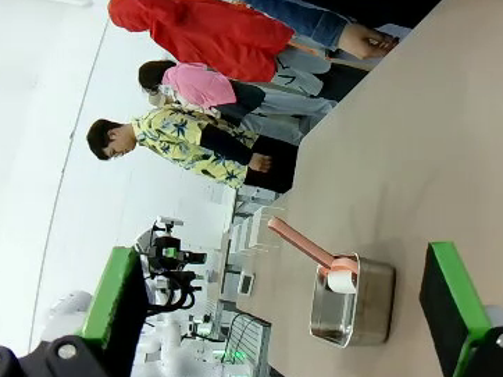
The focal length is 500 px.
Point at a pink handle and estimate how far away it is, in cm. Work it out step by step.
Position in the image: (316, 253)
Edge pixels: (269, 220), (331, 263)
Size in pixels = √((331 - 269)² + (263 - 220)²) = 75 px
Physical size ≈ 10.7 cm
Distance = focal length · physical size / size in pixels = 500 · 10.7 / 75 = 71.3 cm
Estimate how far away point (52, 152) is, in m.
4.28
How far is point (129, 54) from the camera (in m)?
4.70
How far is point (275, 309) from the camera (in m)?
1.19
